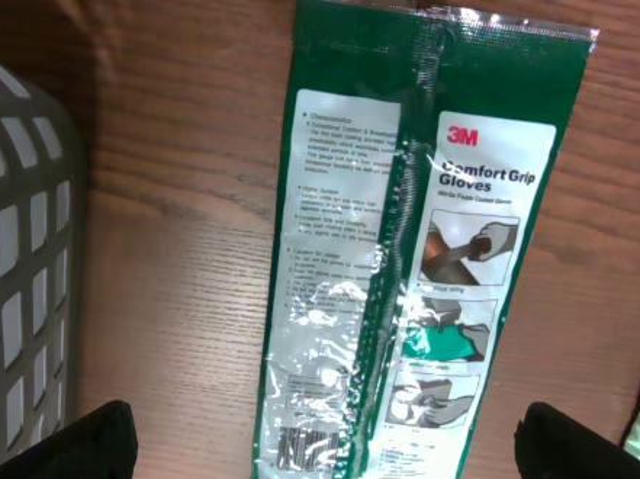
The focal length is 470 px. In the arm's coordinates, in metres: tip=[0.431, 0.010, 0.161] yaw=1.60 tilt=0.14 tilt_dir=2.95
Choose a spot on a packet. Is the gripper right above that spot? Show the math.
Packet: pixel (433, 89)
Where the gripper would land: (310, 230)
Error right in the picture ≈ 0.058 m
Error up in the picture ≈ 0.069 m
Picture right, in the arm's axes = (cos(yaw), sin(yaw)) = (cos(1.60), sin(1.60)) = (-0.029, 1.000)
Picture up, in the arm's axes = (-sin(yaw), cos(yaw)) = (-1.000, -0.029)
Move = error right * picture right + error up * picture up = 0.058 * (-0.029, 1.000) + 0.069 * (-1.000, -0.029) = (-0.071, 0.056) m
New position = tip + move = (0.431, 0.010) + (-0.071, 0.056) = (0.360, 0.066) m
Distance to move = sqrt((-0.071)^2 + 0.056^2) = 0.090 m
Lined up (within 0.02 m)? 0.090 >= 0.02, so no
